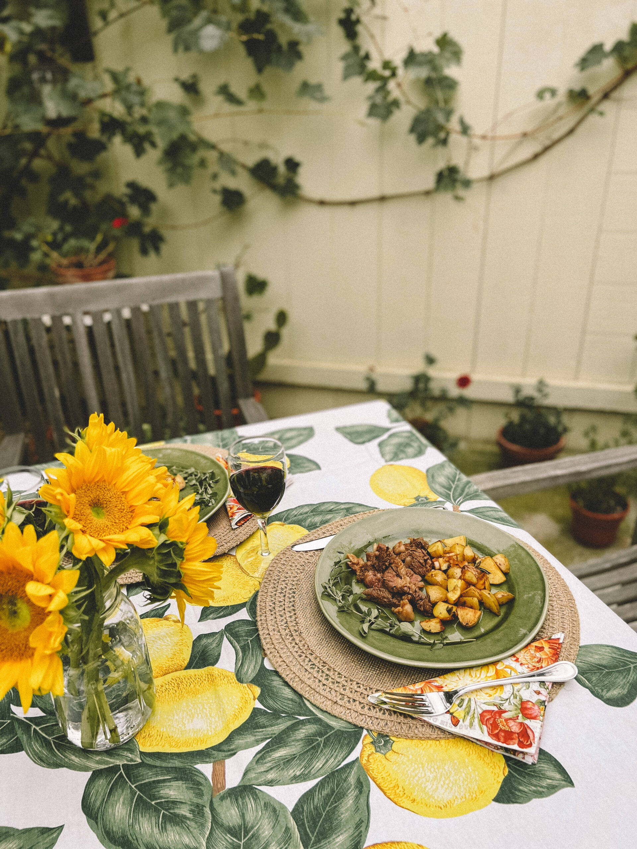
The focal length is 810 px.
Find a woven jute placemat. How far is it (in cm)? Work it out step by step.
Location: (348, 663)
Opposite edges: (261, 637), (575, 655)
Span in pixels = √((575 − 261)² + (655 − 637)²) = 315 px
True span ≈ 34.0 cm
Depth = focal length × true span / span in pixels = 810 × 34.0 / 315 = 87.4 cm
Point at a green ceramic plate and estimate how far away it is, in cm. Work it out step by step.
Location: (489, 624)
Opposite edges: (319, 558), (545, 614)
Span in pixels = √((545 − 319)² + (614 − 558)²) = 233 px
True span ≈ 26.2 cm
Depth = focal length × true span / span in pixels = 810 × 26.2 / 233 = 91.1 cm
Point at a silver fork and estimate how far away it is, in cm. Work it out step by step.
Location: (451, 696)
Opposite edges: (368, 699), (577, 669)
Span in pixels = √((577 − 368)² + (699 − 669)²) = 211 px
True span ≈ 20.9 cm
Depth = focal length × true span / span in pixels = 810 × 20.9 / 211 = 80.2 cm
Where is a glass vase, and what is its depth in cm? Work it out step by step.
Location: (105, 677)
Opposite edges: (95, 748), (117, 585)
Span in pixels = √((117 − 95)² + (748 − 585)²) = 164 px
True span ≈ 15.9 cm
Depth = focal length × true span / span in pixels = 810 × 15.9 / 164 = 78.5 cm
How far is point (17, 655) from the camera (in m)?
0.658
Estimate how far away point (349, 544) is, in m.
1.004
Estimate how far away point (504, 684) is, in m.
0.809
